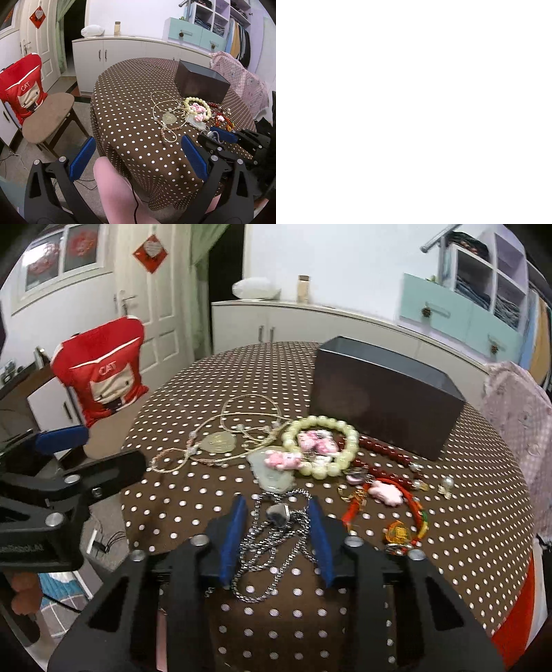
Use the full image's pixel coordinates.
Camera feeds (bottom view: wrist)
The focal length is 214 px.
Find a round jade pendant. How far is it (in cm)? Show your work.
Pixel: (219, 443)
Endpoints: (199, 446), (236, 439)
Size in the image = √((236 - 199)² + (446 - 439)²) = 38 px
Actual size ≈ 3.0 cm
Depth = focal length · actual size / size in the image = 214 · 3.0 / 38 = 16.9 cm
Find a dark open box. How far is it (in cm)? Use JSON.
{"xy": [387, 402], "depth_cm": 15.8}
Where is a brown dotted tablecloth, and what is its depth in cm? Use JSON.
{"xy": [193, 500], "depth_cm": 12.6}
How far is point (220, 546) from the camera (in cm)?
7.6
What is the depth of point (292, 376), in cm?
27.4
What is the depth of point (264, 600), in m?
0.083
